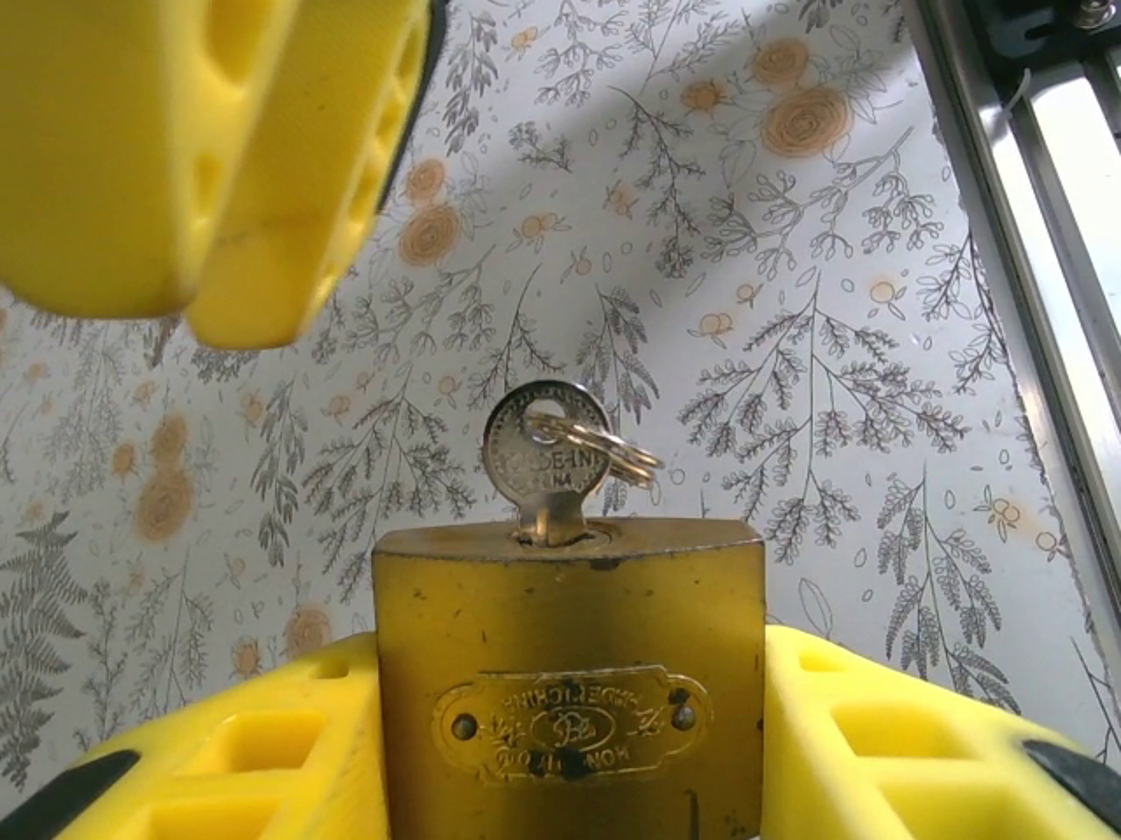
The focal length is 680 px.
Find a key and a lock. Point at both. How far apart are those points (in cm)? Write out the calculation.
Key: pixel (547, 455), depth ≈ 8.3 cm
Lock: pixel (570, 672), depth ≈ 7.7 cm
Offset in the image plane ≈ 2.5 cm
Depth offset = 8.3 − 7.7 = 0.6 cm
Total distance = √(offset in the image plane² + depth offset²) = √(2.5² + 0.6²) = 2.6 cm
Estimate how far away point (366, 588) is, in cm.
32.2
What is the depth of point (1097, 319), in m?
0.240
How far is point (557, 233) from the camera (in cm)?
34.8
